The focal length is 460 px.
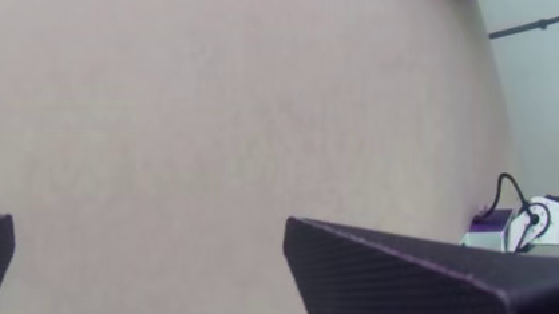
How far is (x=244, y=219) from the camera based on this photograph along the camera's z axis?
0.304 meters

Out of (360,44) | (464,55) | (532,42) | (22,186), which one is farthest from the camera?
(532,42)

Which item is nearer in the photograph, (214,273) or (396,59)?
(214,273)

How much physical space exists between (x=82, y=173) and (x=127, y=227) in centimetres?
4.1

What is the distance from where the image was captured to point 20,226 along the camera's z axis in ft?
0.659

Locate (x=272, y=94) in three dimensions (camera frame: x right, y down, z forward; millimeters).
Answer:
(-5, -45, 329)

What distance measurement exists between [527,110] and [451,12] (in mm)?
837

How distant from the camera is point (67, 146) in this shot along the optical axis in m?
0.221

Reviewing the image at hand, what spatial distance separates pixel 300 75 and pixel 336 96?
0.046 m

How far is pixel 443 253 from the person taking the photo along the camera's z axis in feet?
0.242

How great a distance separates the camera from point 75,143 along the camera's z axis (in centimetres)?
22.4

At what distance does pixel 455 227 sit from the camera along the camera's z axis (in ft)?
1.798

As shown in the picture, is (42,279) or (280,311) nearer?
(42,279)

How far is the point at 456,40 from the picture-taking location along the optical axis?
0.601 m

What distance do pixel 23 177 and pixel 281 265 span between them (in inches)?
7.50

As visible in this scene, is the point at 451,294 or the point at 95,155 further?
the point at 95,155

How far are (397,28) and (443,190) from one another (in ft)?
0.628

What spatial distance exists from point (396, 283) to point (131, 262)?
0.200m

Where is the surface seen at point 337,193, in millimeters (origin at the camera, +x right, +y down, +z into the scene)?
(48, 29, 376)

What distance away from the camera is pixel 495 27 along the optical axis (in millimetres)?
1260

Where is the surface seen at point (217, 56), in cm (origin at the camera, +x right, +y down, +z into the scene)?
(-4.0, -6.6, 29.6)

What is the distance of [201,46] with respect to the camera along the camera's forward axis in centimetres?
28.7

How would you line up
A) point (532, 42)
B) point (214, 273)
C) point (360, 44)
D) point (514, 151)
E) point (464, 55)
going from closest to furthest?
point (214, 273) < point (360, 44) < point (464, 55) < point (514, 151) < point (532, 42)
